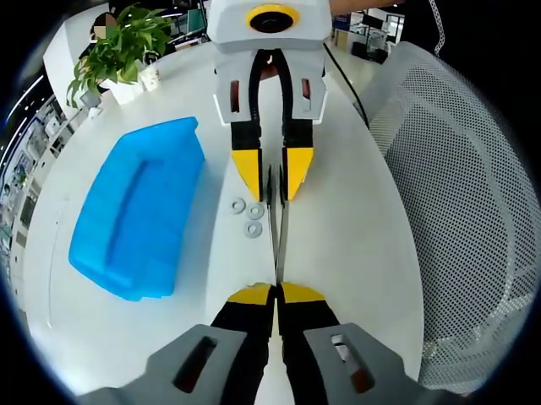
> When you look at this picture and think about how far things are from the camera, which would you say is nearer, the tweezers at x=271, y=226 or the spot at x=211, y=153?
tweezers at x=271, y=226
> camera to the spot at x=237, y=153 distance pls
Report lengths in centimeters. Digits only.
12.9
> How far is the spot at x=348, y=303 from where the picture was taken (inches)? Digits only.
4.4
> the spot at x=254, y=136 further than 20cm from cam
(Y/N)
N.
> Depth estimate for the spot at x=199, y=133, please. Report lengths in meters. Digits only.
0.217
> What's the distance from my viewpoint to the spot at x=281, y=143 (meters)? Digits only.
0.198
